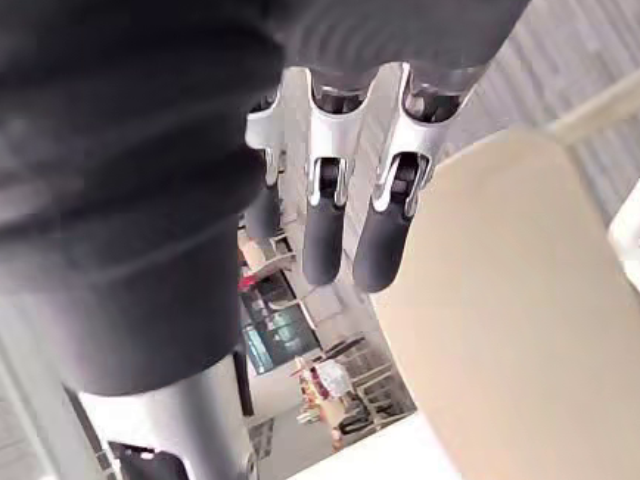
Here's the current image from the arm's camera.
point-to-point distance the point at 139,370–the point at 151,430 (inches):
0.4
the point at 505,153 camera range (inches):
15.1
line length the point at 558,259 to the point at 543,402 (inches):
5.0
direct distance the point at 578,361–the point at 490,287 (inches):
3.8
the point at 490,287/the point at 139,370 closer to camera:
point at 139,370
